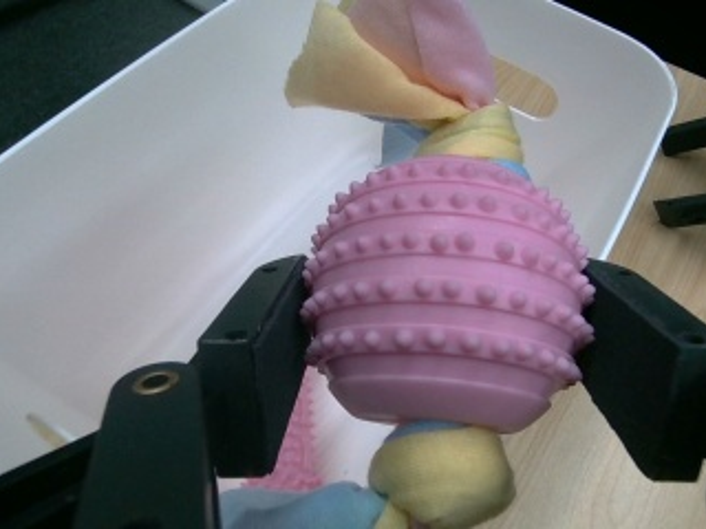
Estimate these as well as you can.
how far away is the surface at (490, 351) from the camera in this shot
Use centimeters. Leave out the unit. 6
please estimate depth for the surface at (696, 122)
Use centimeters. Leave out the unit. 33
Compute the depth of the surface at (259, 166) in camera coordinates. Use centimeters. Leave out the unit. 28
